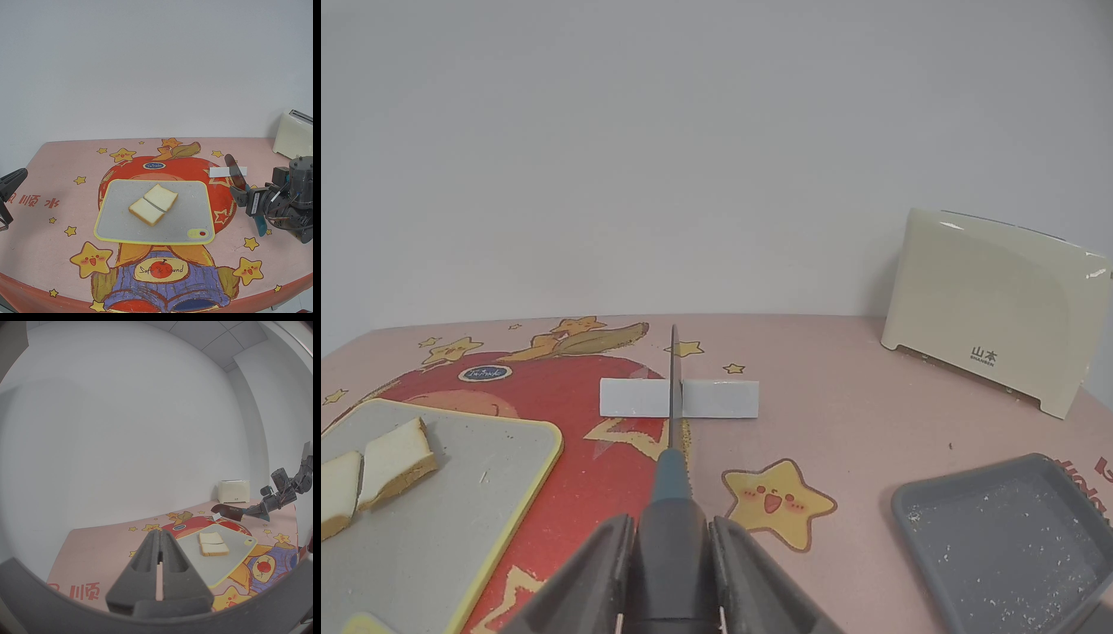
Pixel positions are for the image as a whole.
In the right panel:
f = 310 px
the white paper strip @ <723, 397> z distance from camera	21.2 centimeters
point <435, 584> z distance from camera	6.9 centimeters
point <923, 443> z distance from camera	19.0 centimeters
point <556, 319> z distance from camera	41.5 centimeters
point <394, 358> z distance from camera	28.3 centimeters
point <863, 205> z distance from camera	40.2 centimeters
